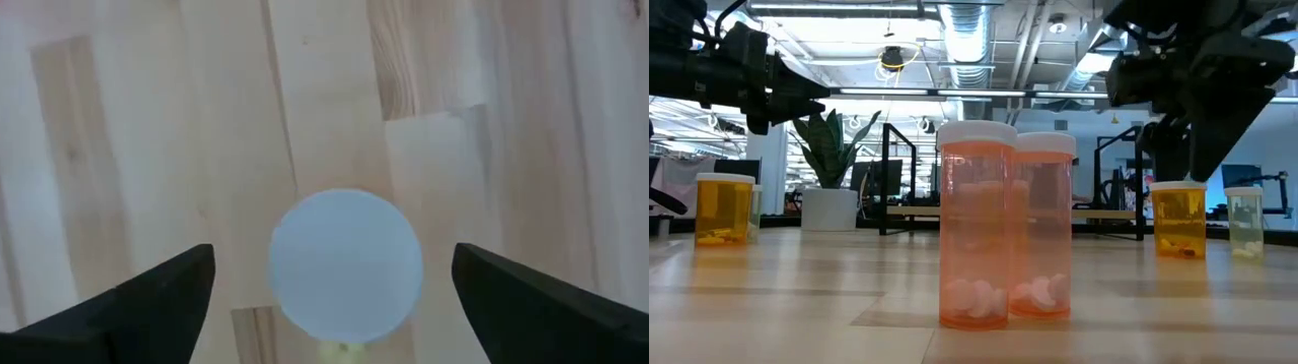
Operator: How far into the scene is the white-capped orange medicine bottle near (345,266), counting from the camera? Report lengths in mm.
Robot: 102 millimetres
